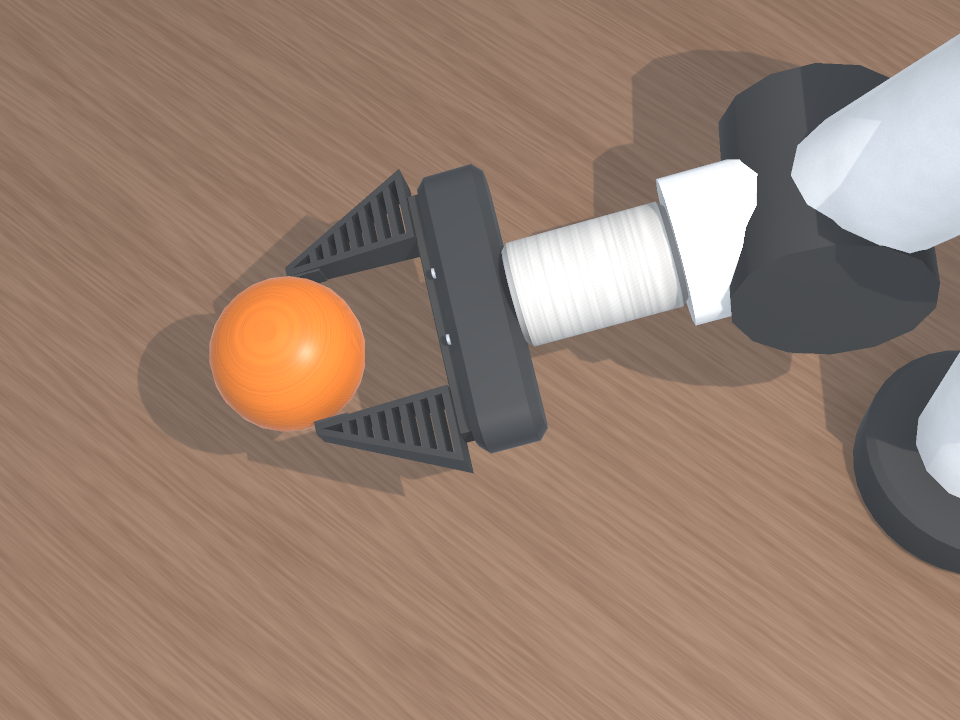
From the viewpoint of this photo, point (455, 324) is 669 mm away.
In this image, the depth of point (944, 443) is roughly 725 mm.
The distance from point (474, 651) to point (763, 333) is 216 mm.
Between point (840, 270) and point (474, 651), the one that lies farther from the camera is point (474, 651).
